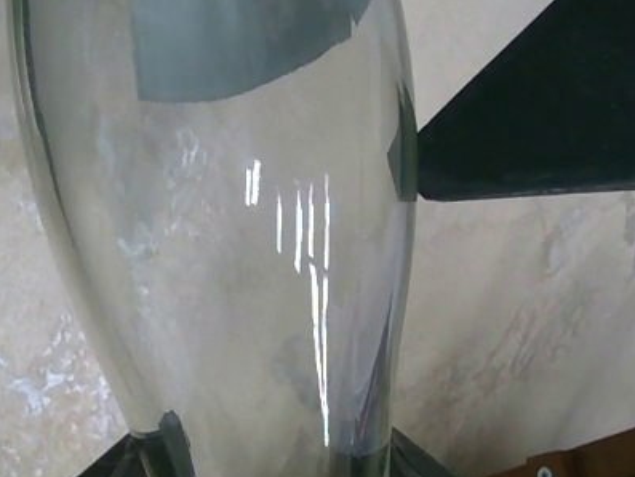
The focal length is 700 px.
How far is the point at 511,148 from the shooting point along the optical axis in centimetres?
15.1

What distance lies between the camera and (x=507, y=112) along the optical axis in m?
0.152

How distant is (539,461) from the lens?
32.8 cm

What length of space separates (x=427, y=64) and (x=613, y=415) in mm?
301

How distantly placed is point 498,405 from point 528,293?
7.3 cm

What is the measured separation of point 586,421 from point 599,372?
0.038 metres

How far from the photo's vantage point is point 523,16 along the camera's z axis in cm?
34.5

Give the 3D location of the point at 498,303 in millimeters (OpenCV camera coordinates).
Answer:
(101, 37, 397)

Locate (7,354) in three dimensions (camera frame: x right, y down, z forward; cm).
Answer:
(-12.5, 4.7, 27.1)

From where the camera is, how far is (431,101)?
1.093ft

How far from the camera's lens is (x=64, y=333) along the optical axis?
0.920 feet

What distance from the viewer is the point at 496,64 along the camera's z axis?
0.508ft

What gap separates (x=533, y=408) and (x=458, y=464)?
0.061 metres

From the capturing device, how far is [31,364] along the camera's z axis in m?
0.277

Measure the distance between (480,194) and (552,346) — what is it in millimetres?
309

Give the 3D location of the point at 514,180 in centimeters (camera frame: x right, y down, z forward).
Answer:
(4.1, -1.2, 14.9)

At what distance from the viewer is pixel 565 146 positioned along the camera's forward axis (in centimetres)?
14.8
